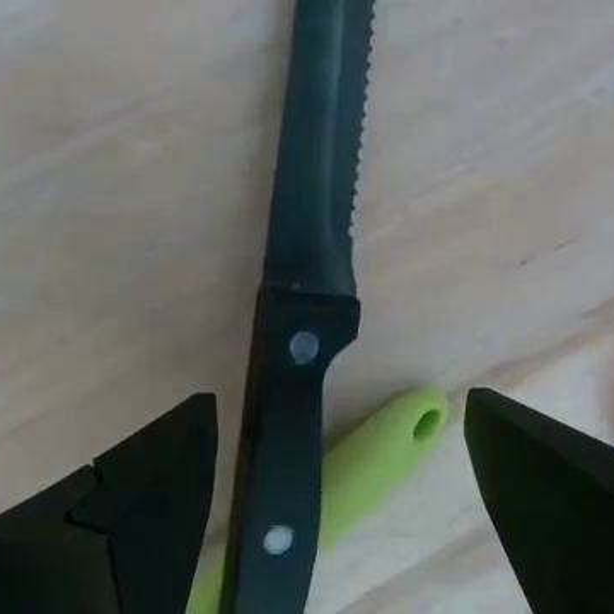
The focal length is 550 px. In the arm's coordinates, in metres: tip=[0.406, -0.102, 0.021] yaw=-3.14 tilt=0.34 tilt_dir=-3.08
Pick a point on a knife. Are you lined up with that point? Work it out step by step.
Knife: at (306, 304)
Spot straight below the gripper: (331, 403)
Gap right in the picture ≈ -0.004 m
Gap up in the picture ≈ 0.021 m
Picture right, in the arm's axes = (cos(yaw), sin(yaw)) = (cos(-3.14), sin(-3.14)) = (-1.000, -0.002)
Picture up, in the arm's axes = (-sin(yaw), cos(yaw)) = (0.002, -1.000)
Move = gap right × picture right + gap up × picture up = -0.004 × (-1.000, -0.002) + 0.021 × (0.002, -1.000) = (0.004, -0.021) m
New position = tip + move = (0.406, -0.102) + (0.004, -0.021) = (0.410, -0.123) m
Length of the move = √(0.004² + (-0.021)²) = 0.021 m
Lined up (within 0.02 m)? 0.021 ≥ 0.02, so no
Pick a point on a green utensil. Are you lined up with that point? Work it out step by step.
Green utensil: at (374, 459)
Spot straight below the gripper: (331, 403)
Gap right in the picture ≈ 0.017 m
Gap up in the picture ≈ -0.023 m
Picture right, in the arm's axes = (cos(yaw), sin(yaw)) = (cos(-3.14), sin(-3.14)) = (-1.000, -0.002)
Picture up, in the arm's axes = (-sin(yaw), cos(yaw)) = (0.002, -1.000)
Move = gap right × picture right + gap up × picture up = 0.017 × (-1.000, -0.002) + (-0.023) × (0.002, -1.000) = (-0.017, 0.023) m
New position = tip + move = (0.406, -0.102) + (-0.017, 0.023) = (0.389, -0.079) m
Length of the move = √((-0.017)² + 0.023²) = 0.029 m
Lined up (within 0.02 m)? 0.029 ≥ 0.02, so no
